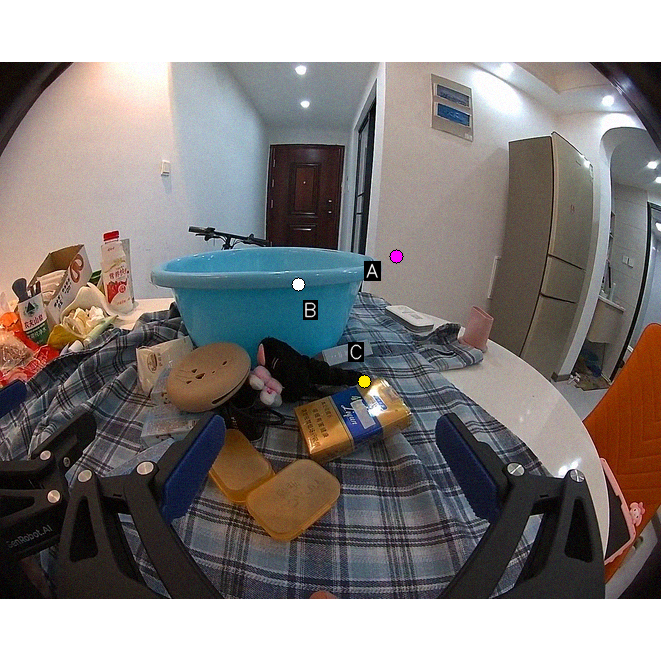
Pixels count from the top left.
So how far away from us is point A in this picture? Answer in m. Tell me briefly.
About 1.503 metres from the camera.
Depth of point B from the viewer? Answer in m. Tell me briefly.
Looks like 0.201 metres.
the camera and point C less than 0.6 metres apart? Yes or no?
yes
